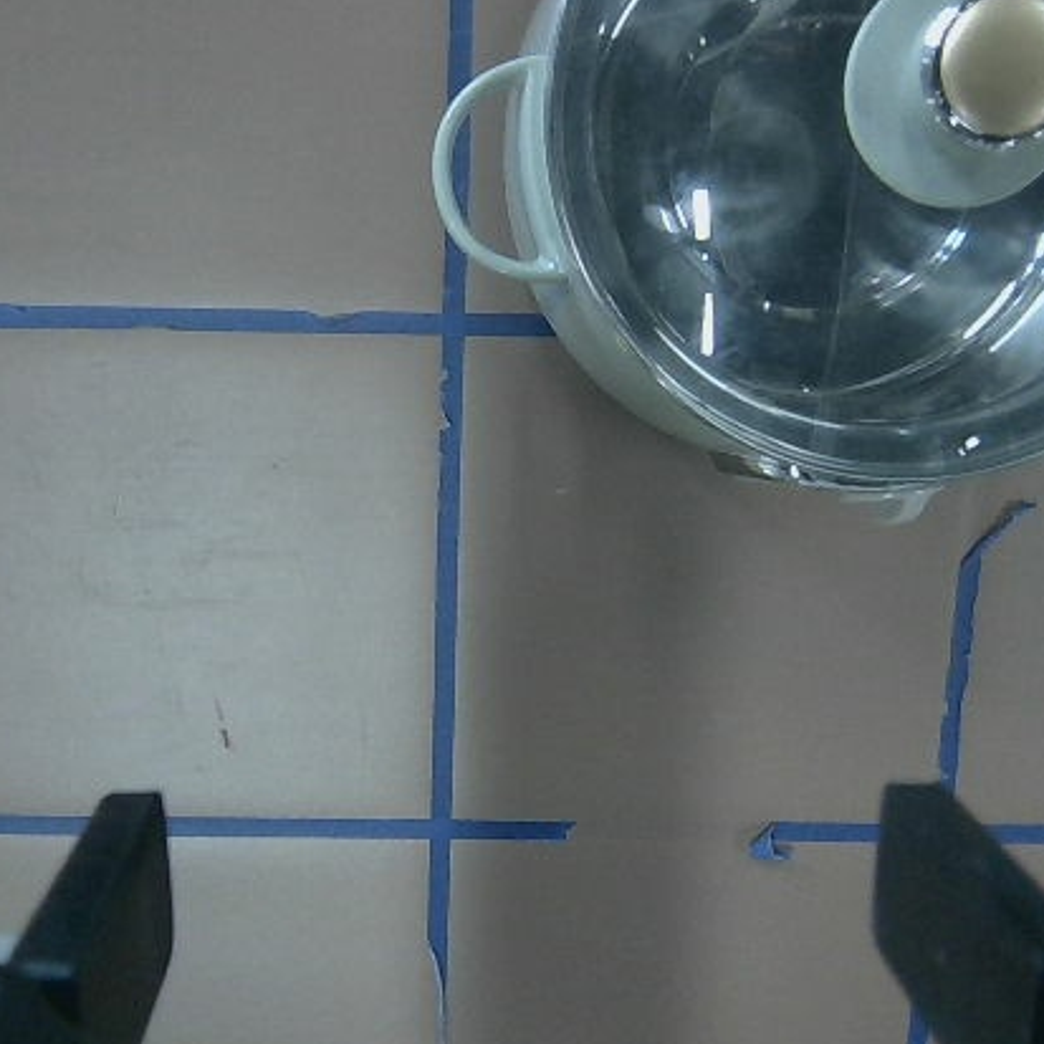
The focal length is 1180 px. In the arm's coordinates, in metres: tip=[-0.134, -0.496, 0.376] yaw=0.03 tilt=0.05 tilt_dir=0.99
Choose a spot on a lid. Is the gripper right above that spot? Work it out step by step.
Lid: at (888, 180)
Where the gripper would land: (455, 482)
Error right in the picture ≈ 0.124 m
Error up in the picture ≈ 0.106 m
Picture right, in the arm's axes = (cos(yaw), sin(yaw)) = (cos(0.03), sin(0.03)) = (1.000, 0.030)
Picture up, in the arm's axes = (-sin(yaw), cos(yaw)) = (-0.030, 1.000)
Move = error right · picture right + error up · picture up = 0.124 · (1.000, 0.030) + 0.106 · (-0.030, 1.000) = (0.121, 0.110) m
Goal = tip + move = (-0.134, -0.496) + (0.121, 0.110) = (-0.013, -0.386) m
Length of the move = √(0.121² + 0.110²) = 0.164 m
Lined up (within 0.02 m)? 0.164 ≥ 0.02, so no
